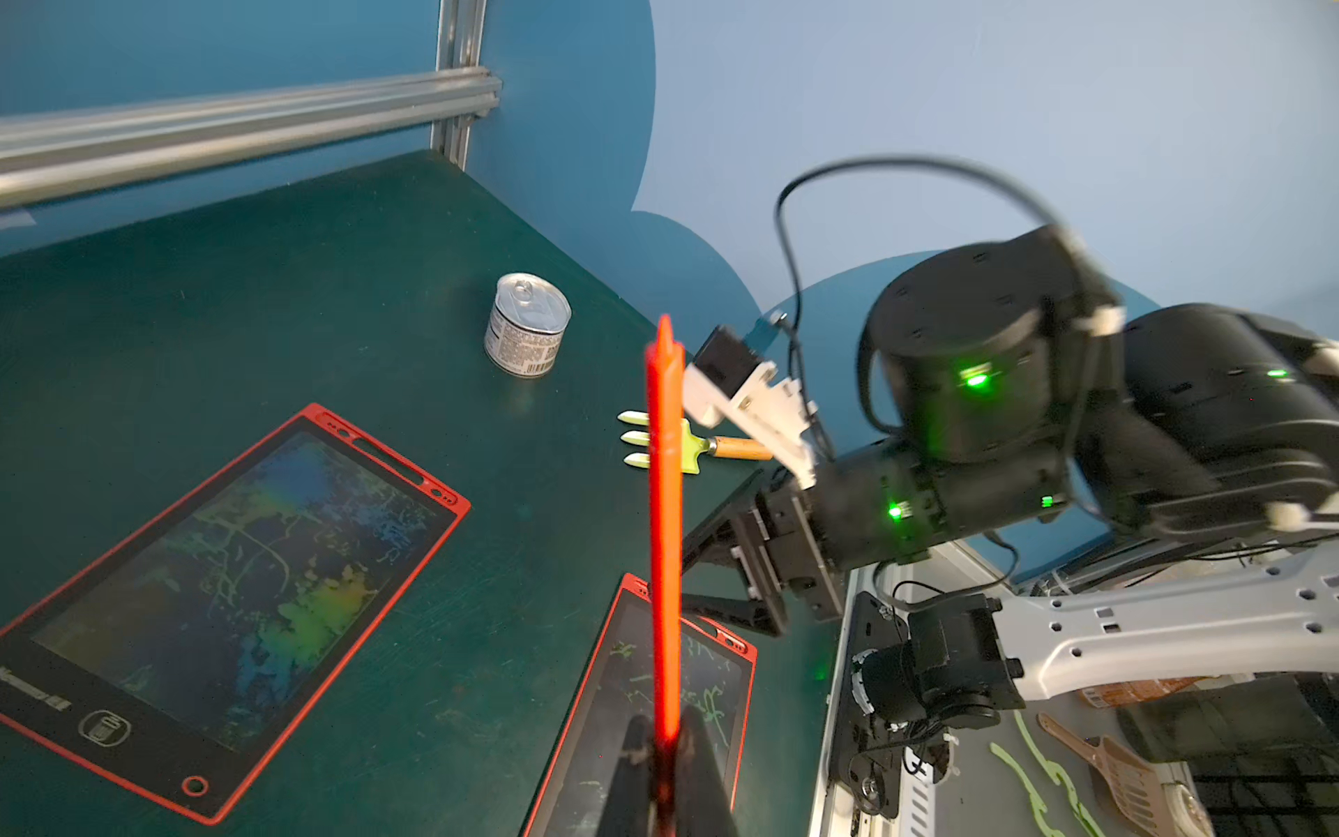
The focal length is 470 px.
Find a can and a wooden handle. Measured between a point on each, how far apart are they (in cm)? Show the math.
Can: pixel (532, 312), depth ≈ 44.4 cm
Wooden handle: pixel (727, 451), depth ≈ 54.1 cm
Difference across the image ≈ 23.4 cm
Depth difference = 54.1 - 44.4 = 9.7 cm
Distance = √(difference across the image² + depth difference²) = √(23.4² + 9.7²) = 25.3 cm
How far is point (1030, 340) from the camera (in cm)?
16.2
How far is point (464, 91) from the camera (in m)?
0.535
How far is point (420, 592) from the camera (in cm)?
33.4
